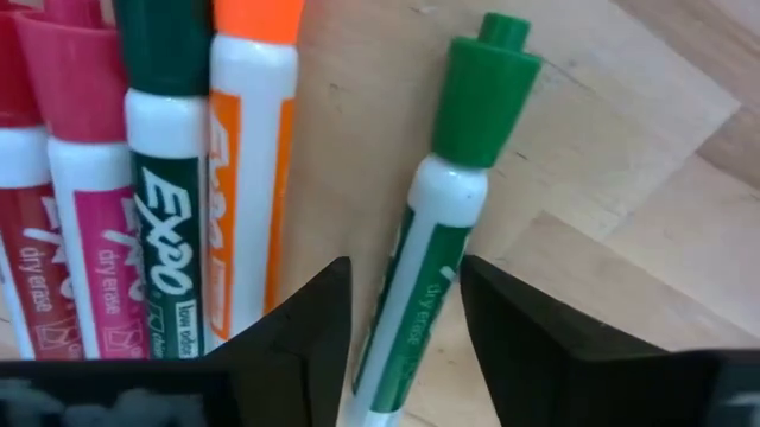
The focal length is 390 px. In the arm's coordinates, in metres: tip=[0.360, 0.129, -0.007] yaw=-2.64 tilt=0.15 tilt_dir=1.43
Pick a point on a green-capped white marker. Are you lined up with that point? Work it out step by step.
Green-capped white marker: at (434, 225)
Going straight down, the gripper lands at: (415, 276)
Error right in the image: about 0.003 m
Error up in the image: about 0.022 m
Image right, in the arm's axes = (cos(yaw), sin(yaw)) = (cos(-2.64), sin(-2.64)) = (-0.877, -0.481)
Image up, in the arm's axes = (-sin(yaw), cos(yaw)) = (0.481, -0.877)
Move = error right * image right + error up * image up = 0.003 * (-0.877, -0.481) + 0.022 * (0.481, -0.877) = (0.008, -0.021) m
Goal = tip + move = (0.360, 0.129) + (0.008, -0.021) = (0.368, 0.108) m
Length of the move = sqrt(0.008^2 + (-0.021)^2) = 0.022 m
Lined up (within 0.02 m)? 0.022 >= 0.02, so no
